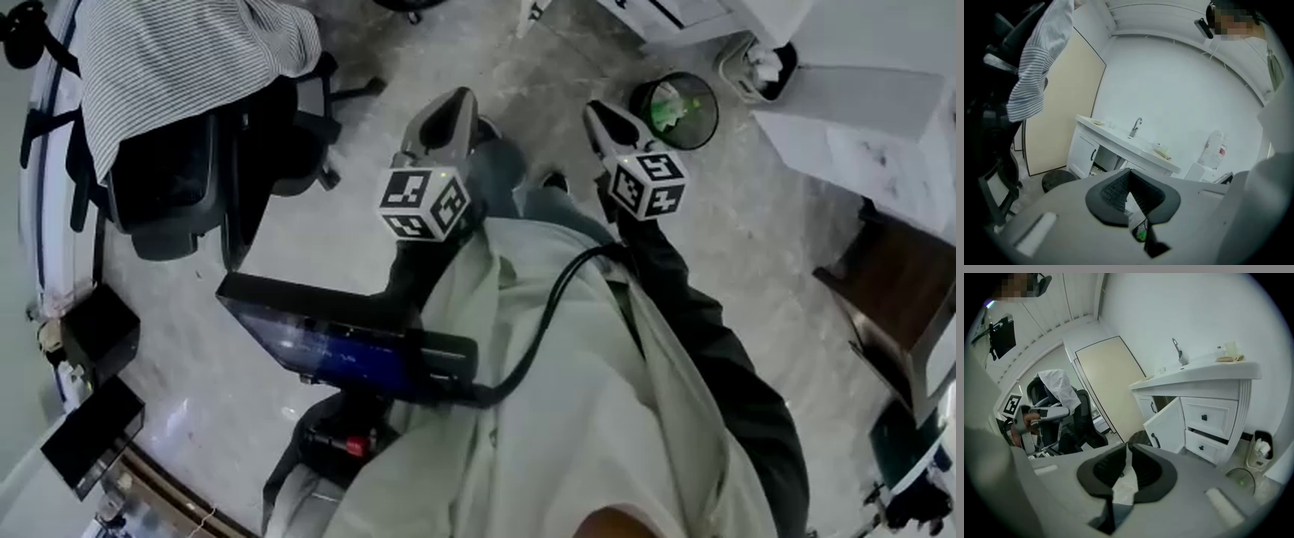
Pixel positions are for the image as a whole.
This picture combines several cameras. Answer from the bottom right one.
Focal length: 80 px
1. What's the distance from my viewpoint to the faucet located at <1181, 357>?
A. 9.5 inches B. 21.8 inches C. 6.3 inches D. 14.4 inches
B. 21.8 inches
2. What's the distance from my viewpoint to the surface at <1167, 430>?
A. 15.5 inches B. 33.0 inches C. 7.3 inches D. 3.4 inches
A. 15.5 inches
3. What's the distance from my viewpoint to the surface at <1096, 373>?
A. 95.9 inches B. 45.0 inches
B. 45.0 inches
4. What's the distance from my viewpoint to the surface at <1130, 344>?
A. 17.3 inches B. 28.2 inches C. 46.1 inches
C. 46.1 inches
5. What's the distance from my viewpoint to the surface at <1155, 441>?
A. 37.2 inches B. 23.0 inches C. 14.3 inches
C. 14.3 inches
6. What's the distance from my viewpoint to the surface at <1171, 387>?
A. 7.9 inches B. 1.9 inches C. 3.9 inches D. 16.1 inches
D. 16.1 inches
